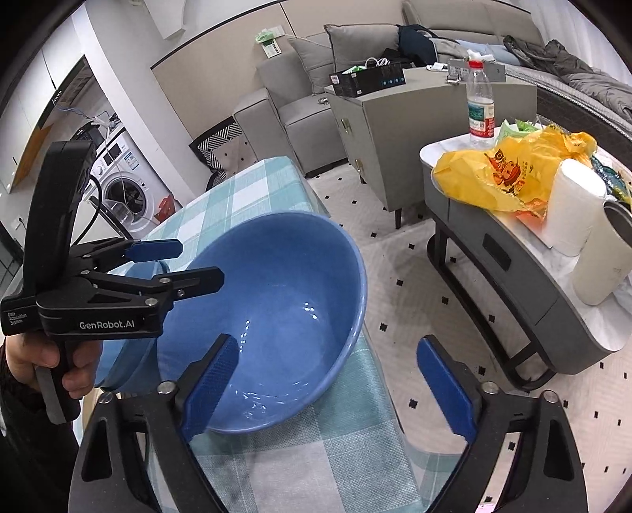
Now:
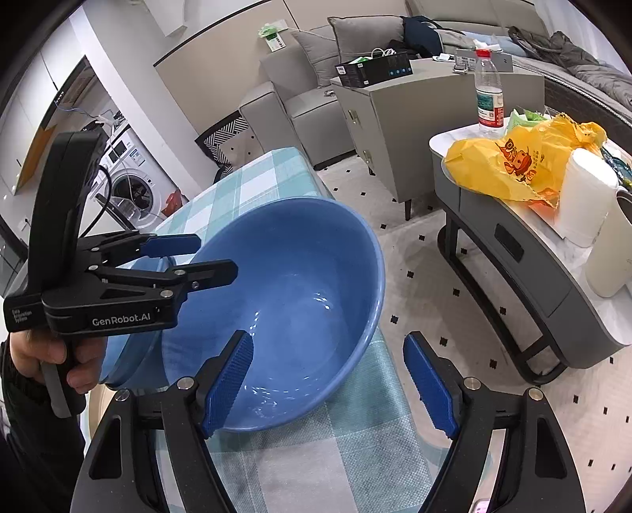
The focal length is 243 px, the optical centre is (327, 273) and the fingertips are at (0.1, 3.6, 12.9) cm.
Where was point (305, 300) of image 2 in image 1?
[293, 309]
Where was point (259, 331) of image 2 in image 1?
[249, 339]
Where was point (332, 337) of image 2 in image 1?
[319, 344]
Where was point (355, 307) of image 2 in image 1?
[340, 317]
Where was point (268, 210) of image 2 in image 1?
[257, 223]
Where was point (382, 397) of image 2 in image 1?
[367, 402]
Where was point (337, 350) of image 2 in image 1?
[324, 357]
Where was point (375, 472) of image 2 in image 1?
[361, 474]
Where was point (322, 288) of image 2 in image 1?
[309, 298]
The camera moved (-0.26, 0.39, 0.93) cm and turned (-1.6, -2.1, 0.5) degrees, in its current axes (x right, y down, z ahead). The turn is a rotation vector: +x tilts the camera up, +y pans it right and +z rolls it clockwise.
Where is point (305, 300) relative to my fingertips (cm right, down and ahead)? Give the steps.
Same point in image 1: (293, 309)
Lens distortion: small
Without the rotation = (293, 309) rotated by (1.6, 2.1, -0.5) degrees = (302, 302)
Parallax in x = 302 − 305 = -3 px, too small to triangulate
Depth by eye ≈ 20.6 cm
Right of the camera = (x − centre x) × depth ÷ focal length = (305 − 327) × 20.6 ÷ 243 = -1.9 cm
Down from the camera = (y − centre y) × depth ÷ focal length = (300 − 273) × 20.6 ÷ 243 = 2.3 cm
Offset = (right, down, depth) − fingertips = (-1.9, 2.3, 20.6) − (0.1, 3.6, 12.9) = (-2.0, -1.3, 7.7) cm
Between the fingers? no
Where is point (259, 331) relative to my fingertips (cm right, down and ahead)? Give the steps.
Same point in image 1: (249, 339)
Lens distortion: small
Without the rotation = (249, 339) rotated by (1.6, 2.1, -0.5) degrees = (260, 332)
Parallax in x = 260 − 259 = 1 px, too small to triangulate
Depth by eye ≈ 20.4 cm
Right of the camera ≈ -6.0 cm
Down from the camera ≈ 5.2 cm
Offset = (right, down, depth) − fingertips = (-6.0, 5.2, 20.4) − (0.1, 3.6, 12.9) = (-6.1, 1.6, 7.5) cm
Between the fingers? no
